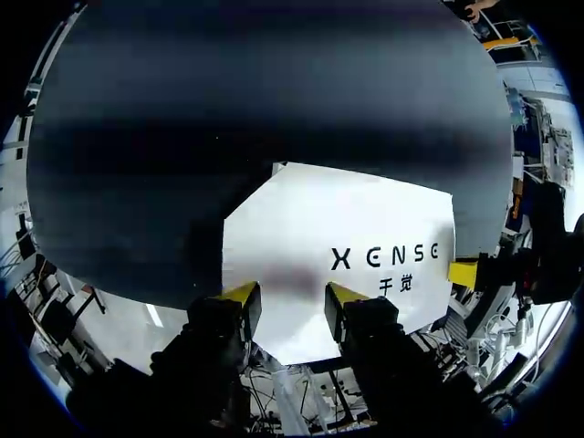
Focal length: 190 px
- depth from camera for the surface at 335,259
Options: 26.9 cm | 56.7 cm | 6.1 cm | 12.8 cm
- 12.8 cm
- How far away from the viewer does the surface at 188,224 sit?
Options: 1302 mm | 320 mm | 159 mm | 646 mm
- 159 mm
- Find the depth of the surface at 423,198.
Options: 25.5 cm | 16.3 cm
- 16.3 cm
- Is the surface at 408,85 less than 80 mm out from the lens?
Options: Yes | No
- No
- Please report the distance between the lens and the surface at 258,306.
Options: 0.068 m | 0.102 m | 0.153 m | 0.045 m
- 0.102 m
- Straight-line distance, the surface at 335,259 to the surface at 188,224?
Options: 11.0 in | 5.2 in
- 5.2 in
